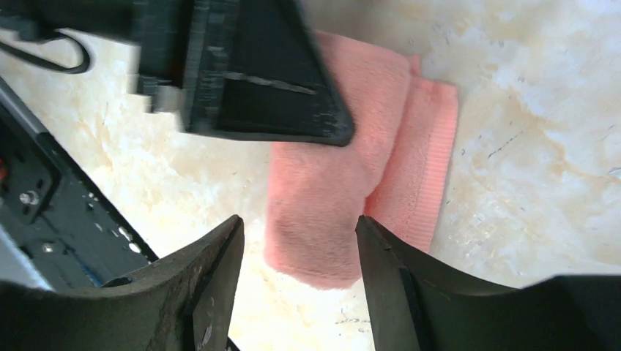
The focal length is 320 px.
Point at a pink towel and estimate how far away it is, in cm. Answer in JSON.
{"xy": [324, 177], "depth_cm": 16.8}
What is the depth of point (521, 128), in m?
0.172
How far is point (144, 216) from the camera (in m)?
0.266
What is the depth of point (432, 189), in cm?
18.8
